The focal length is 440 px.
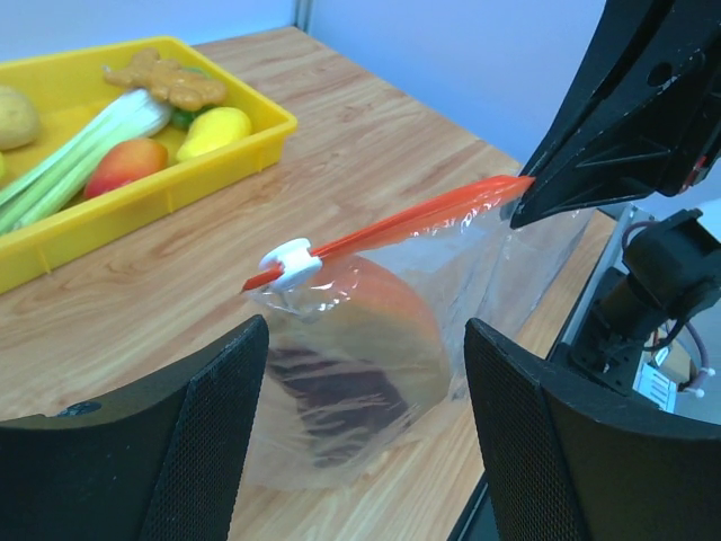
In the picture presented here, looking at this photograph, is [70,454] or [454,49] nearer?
[70,454]

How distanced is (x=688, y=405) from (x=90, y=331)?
1.939 ft

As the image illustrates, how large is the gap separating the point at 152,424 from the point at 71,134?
21.97 inches

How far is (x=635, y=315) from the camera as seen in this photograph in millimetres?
466

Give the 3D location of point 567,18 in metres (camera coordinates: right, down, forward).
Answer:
(0.293, -0.375, 0.639)

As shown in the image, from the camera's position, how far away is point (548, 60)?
26.76 inches

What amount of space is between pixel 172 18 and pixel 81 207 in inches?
18.68

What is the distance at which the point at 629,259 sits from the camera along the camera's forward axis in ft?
1.474

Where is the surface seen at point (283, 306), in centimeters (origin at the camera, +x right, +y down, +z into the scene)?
(-2.6, 1.0, 13.6)

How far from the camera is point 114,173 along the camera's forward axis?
1.353 feet

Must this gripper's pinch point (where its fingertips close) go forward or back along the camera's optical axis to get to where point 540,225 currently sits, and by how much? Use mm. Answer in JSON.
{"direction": "forward", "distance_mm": 90}

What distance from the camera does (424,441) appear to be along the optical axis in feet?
1.212

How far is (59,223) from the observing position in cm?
34.7

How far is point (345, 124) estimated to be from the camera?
2.204 feet

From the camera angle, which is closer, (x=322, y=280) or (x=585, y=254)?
(x=322, y=280)

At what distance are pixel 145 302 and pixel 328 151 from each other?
1.080 feet

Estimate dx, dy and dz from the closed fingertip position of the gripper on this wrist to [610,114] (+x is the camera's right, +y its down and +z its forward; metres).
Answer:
(0.102, -0.087, 0.033)

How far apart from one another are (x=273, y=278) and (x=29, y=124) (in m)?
0.487

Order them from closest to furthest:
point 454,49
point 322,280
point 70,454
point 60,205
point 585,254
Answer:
1. point 70,454
2. point 322,280
3. point 60,205
4. point 585,254
5. point 454,49

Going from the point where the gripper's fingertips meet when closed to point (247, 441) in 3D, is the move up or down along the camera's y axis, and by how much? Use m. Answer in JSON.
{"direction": "down", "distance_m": 0.026}

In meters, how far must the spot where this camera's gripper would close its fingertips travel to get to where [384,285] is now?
0.018

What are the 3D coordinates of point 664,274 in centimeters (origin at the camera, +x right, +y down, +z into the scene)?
(28.2, 0.1, 41.5)

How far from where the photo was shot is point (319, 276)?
0.442ft

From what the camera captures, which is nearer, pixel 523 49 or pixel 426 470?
pixel 426 470

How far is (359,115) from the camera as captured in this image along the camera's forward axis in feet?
2.301

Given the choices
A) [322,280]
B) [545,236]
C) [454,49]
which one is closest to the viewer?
[322,280]

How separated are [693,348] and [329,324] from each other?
558 millimetres
